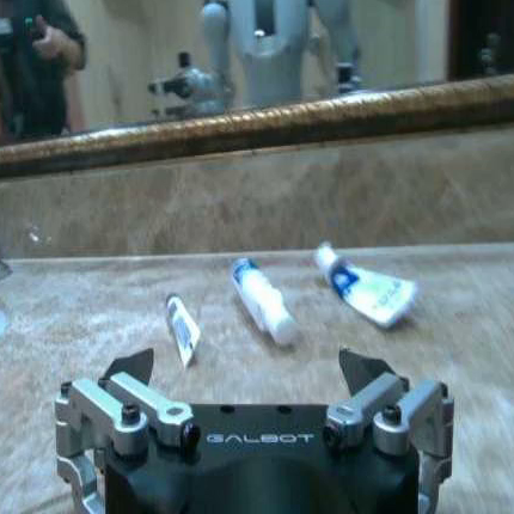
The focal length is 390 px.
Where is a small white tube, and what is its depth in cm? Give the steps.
Pixel: (264, 301)
Edges: (249, 310), (279, 293)
Apparent span = √((279 - 249)² + (310 - 293)²) = 34 px
Physical span ≈ 4.0 cm
Distance from the camera = focal length · physical span / apparent span = 390 · 4.0 / 34 = 45.9 cm
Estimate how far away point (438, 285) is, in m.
0.489
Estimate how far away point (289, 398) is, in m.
0.353
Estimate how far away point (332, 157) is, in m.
0.591
